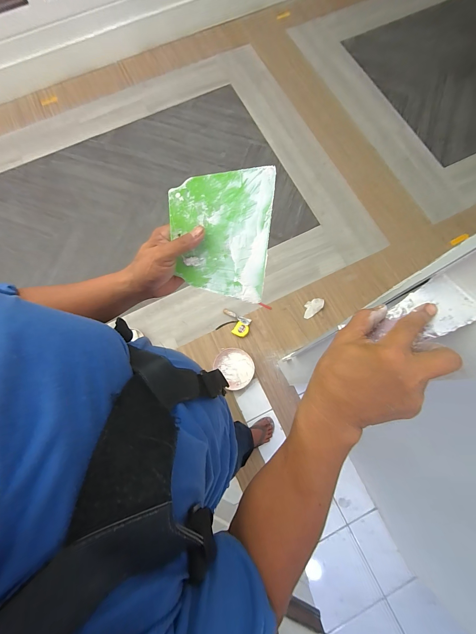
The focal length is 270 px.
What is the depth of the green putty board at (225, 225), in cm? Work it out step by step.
Edge pixels: (251, 167), (251, 304)
True size ≈ 18.2 cm
Size in pixels = 304 - 167 = 137 px
Distance = focal length · true size / size in pixels = 270 · 18.2 / 137 = 35.9 cm
